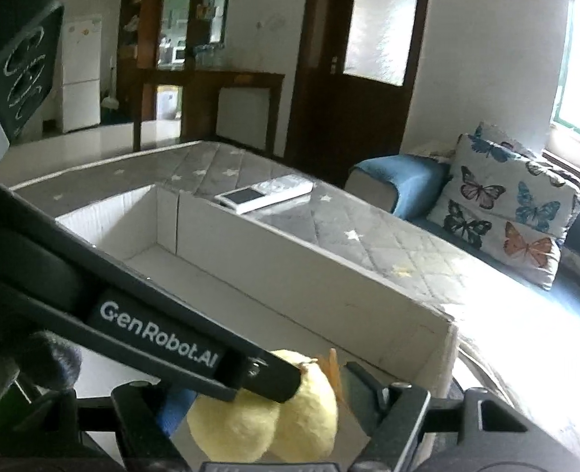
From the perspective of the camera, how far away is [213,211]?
11.18 inches

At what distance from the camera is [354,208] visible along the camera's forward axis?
1.681ft

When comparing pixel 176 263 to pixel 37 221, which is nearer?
pixel 37 221

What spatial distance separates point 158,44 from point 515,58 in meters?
3.870

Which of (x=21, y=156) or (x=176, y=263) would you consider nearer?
(x=176, y=263)

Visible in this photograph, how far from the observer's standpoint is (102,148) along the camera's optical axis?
320.1 cm

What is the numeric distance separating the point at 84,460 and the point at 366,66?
8.507ft

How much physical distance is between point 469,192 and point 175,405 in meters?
1.512

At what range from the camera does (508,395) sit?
23.4cm

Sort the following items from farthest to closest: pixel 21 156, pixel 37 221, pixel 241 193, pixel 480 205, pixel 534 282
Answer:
pixel 21 156
pixel 480 205
pixel 534 282
pixel 241 193
pixel 37 221

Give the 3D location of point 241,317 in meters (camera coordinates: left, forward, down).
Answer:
(0.039, 0.269, 0.064)

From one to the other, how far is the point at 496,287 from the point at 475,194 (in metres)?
1.102

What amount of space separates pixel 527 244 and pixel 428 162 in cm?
54.6

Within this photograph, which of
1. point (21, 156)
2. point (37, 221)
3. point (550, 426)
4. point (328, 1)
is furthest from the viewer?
point (21, 156)

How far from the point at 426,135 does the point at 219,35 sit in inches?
81.07

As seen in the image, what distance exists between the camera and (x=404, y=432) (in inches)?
2.55

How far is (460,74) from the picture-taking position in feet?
5.108

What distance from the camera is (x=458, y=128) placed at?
1649 millimetres

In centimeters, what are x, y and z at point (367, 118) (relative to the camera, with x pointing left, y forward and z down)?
(-51.2, 220.1, -79.0)

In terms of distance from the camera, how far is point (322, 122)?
242.9 centimetres

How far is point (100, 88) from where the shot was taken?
363.0 centimetres

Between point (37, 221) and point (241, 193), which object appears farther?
point (241, 193)

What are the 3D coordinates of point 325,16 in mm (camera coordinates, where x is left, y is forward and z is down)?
(-264, 2102, -1556)
